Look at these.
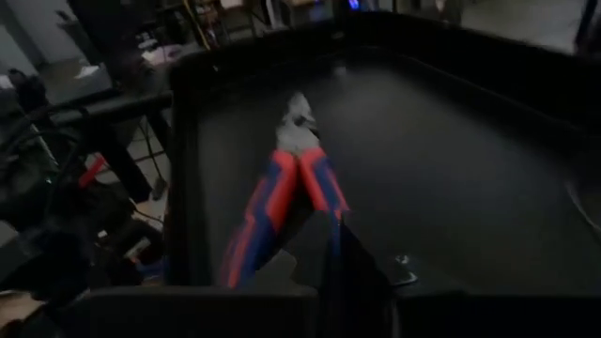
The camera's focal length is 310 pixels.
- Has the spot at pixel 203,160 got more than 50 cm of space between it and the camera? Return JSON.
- {"value": false}
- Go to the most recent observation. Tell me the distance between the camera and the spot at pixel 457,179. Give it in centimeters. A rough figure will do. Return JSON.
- {"value_cm": 17}
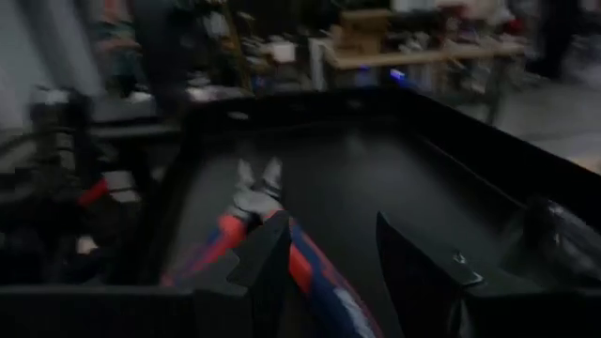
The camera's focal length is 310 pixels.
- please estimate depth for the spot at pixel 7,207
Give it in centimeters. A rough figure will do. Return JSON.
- {"value_cm": 32}
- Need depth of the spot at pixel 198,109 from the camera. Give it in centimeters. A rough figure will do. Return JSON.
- {"value_cm": 31}
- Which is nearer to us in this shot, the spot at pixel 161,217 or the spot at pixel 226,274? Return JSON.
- {"value": "spot at pixel 226,274"}
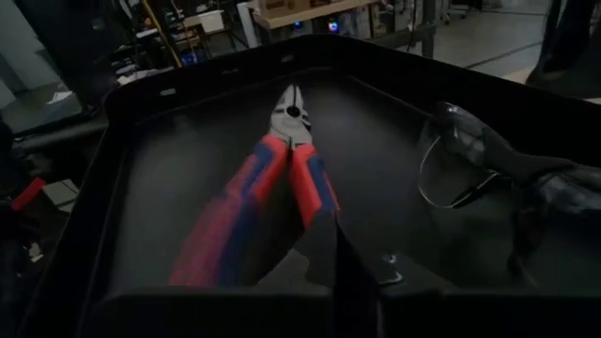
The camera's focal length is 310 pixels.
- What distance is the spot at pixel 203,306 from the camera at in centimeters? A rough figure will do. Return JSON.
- {"value_cm": 4}
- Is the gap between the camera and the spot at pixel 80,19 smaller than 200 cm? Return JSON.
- {"value": true}
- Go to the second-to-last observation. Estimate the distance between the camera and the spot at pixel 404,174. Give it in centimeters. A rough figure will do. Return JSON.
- {"value_cm": 25}
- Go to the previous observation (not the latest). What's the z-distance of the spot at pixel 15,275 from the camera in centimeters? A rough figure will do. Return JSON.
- {"value_cm": 30}
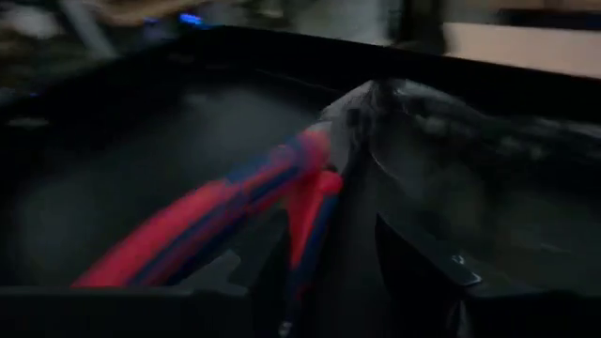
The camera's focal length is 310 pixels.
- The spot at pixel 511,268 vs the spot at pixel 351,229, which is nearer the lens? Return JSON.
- {"value": "spot at pixel 511,268"}
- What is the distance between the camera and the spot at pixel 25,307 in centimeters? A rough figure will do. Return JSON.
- {"value_cm": 4}
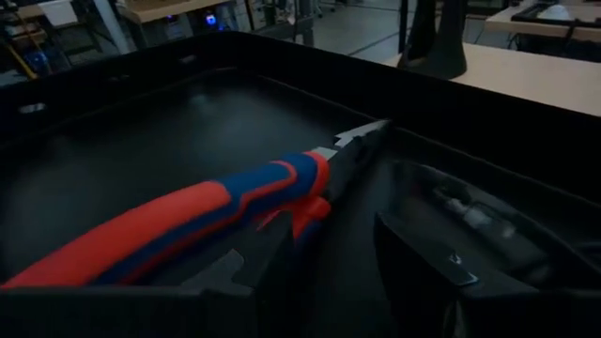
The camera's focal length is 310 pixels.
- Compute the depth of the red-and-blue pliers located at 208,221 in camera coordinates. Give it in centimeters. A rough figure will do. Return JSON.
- {"value_cm": 10}
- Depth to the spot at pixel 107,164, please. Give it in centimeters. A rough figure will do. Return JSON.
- {"value_cm": 20}
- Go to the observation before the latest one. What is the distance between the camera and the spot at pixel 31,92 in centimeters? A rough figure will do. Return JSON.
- {"value_cm": 23}
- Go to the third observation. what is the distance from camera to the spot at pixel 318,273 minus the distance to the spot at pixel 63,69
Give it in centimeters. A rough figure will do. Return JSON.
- {"value_cm": -77}
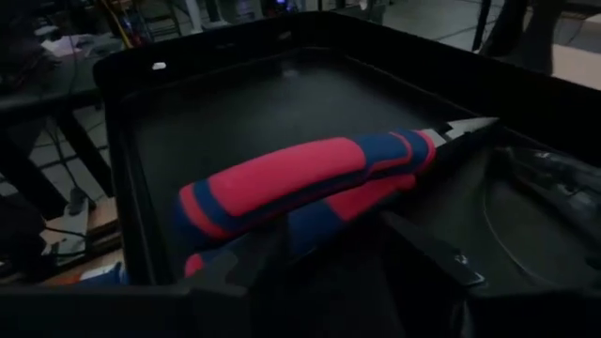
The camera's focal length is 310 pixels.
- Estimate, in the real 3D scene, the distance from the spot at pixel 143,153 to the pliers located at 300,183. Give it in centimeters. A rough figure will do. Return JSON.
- {"value_cm": 17}
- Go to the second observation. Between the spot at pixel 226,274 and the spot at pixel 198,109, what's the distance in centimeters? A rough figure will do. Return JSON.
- {"value_cm": 27}
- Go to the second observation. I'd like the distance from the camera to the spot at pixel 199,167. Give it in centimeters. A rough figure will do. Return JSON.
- {"value_cm": 27}
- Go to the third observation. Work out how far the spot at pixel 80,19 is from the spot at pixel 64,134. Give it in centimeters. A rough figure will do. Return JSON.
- {"value_cm": 39}
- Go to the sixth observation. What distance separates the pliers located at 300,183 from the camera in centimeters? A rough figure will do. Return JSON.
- {"value_cm": 10}
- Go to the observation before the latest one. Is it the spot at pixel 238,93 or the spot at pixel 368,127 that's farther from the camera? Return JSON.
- {"value": "spot at pixel 238,93"}
